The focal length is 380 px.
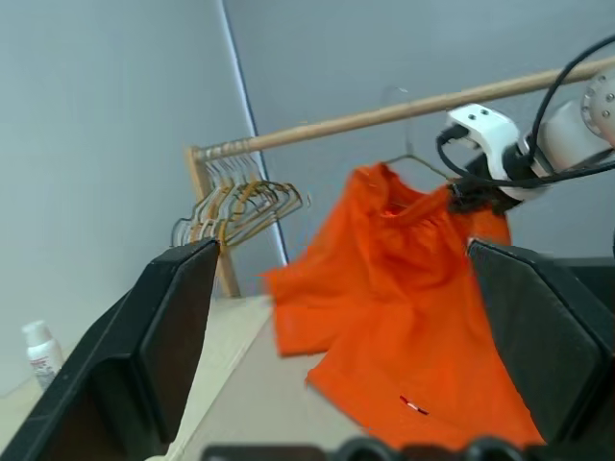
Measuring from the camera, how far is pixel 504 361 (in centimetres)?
9.0

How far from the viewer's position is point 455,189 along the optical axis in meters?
0.40

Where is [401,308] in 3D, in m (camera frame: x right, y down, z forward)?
(0.121, 0.098, 0.481)

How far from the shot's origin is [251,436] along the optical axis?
1.268 feet

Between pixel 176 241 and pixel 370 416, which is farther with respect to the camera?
pixel 176 241

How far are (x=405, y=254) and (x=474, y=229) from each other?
0.303 feet

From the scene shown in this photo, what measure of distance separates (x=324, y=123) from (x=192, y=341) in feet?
2.06

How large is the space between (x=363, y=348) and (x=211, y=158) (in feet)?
1.52

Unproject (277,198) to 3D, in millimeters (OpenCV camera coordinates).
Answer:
(-60, -70, 791)

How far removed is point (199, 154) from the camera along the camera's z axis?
0.73 metres

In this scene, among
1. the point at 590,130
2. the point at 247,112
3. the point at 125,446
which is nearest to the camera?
the point at 125,446

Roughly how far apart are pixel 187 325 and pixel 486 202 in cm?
37.9

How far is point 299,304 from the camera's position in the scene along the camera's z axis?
0.56m

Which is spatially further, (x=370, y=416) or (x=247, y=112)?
(x=247, y=112)

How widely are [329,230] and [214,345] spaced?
256mm

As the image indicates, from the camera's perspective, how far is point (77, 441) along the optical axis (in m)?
0.06

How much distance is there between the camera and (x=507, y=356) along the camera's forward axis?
3.48 inches

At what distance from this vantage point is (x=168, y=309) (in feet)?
0.23

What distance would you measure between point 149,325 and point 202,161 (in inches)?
27.88

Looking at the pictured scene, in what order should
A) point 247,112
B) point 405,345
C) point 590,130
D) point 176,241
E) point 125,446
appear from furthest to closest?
point 247,112 → point 176,241 → point 405,345 → point 590,130 → point 125,446

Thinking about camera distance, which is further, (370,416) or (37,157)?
(37,157)

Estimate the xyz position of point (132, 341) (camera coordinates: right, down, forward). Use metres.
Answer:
(-0.029, 0.018, 0.062)

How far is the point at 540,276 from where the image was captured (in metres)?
0.07
